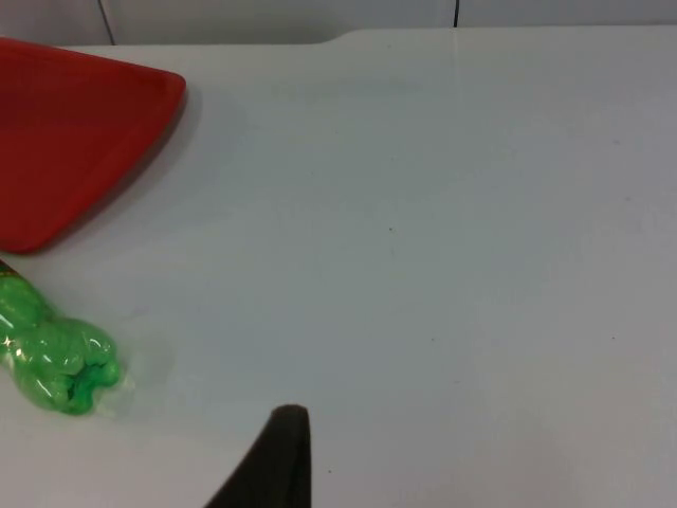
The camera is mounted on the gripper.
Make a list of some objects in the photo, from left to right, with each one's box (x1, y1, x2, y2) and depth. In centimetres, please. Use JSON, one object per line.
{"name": "red tray", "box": [0, 38, 185, 253], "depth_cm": 63.0}
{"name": "green plastic bottle", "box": [0, 261, 121, 415], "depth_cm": 41.3}

